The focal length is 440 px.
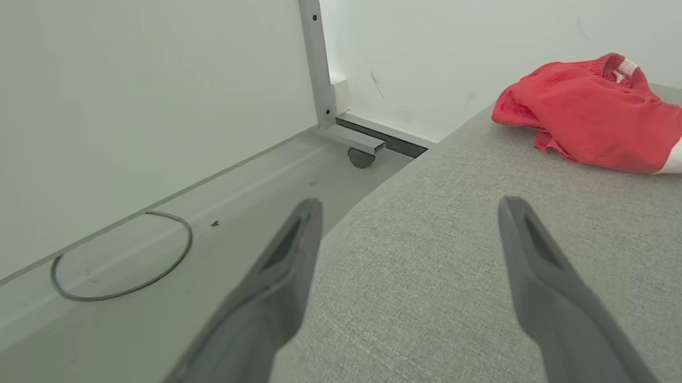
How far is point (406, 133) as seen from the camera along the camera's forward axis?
1.02 meters

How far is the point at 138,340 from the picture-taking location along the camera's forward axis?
703 mm

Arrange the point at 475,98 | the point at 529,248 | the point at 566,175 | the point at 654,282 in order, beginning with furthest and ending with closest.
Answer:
the point at 475,98
the point at 566,175
the point at 654,282
the point at 529,248

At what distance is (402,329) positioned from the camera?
0.27 m

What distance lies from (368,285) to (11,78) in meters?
0.62

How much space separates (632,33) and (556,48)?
0.12 metres

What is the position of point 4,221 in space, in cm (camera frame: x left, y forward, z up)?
(48.8, 69.1, -4.4)

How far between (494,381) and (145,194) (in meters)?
0.74

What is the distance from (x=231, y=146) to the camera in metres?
0.92

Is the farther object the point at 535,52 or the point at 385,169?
the point at 385,169

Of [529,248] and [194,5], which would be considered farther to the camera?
[194,5]

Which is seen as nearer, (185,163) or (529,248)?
(529,248)

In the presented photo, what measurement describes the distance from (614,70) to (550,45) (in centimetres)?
29.1

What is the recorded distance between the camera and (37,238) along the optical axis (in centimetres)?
73.0

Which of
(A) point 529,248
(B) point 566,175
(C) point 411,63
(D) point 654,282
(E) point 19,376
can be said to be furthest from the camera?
(C) point 411,63

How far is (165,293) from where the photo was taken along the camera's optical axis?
786mm

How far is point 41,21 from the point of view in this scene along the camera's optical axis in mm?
644

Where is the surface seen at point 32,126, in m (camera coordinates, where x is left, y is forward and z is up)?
(0.439, 0.677, 0.094)

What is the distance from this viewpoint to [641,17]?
0.59 m

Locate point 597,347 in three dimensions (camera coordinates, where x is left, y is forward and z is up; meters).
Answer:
(-0.040, 0.062, -0.025)

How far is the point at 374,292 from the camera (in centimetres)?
29.2

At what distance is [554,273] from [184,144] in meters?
0.84

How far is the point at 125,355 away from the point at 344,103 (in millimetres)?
716
